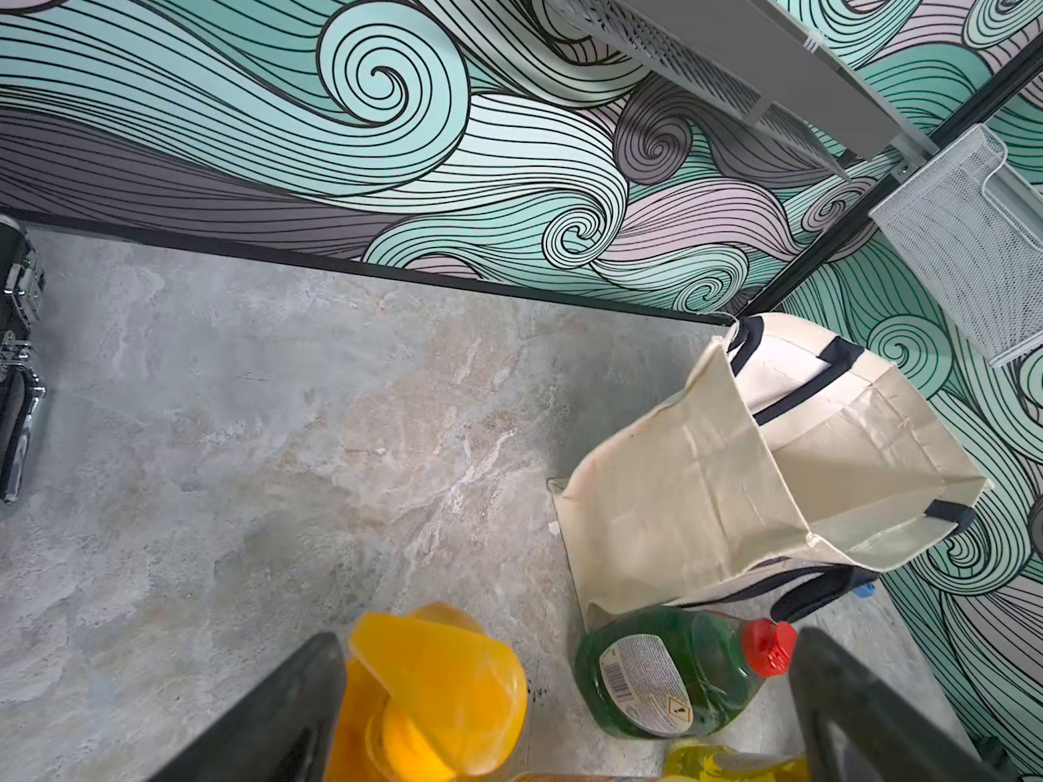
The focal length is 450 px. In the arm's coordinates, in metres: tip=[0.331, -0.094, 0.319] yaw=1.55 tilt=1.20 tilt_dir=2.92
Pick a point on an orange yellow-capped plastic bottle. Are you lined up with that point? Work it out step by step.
Orange yellow-capped plastic bottle: pixel (434, 700)
Where the gripper would land if lowered vertically: (493, 678)
Gap right in the image ≈ -0.015 m
Gap up in the image ≈ -0.005 m
Image right, in the arm's axes = (cos(yaw), sin(yaw)) = (cos(1.55), sin(1.55)) = (0.021, 1.000)
Image up, in the arm's axes = (-sin(yaw), cos(yaw)) = (-1.000, 0.021)
Move = gap right × image right + gap up × image up = -0.015 × (0.021, 1.000) + (-0.005) × (-1.000, 0.021) = (0.005, -0.015) m
Goal = tip + move = (0.331, -0.094) + (0.005, -0.015) = (0.336, -0.109) m
Length of the move = √(0.005² + (-0.015)²) = 0.016 m
Lined up (within 0.02 m)? 0.016 < 0.02, so yes
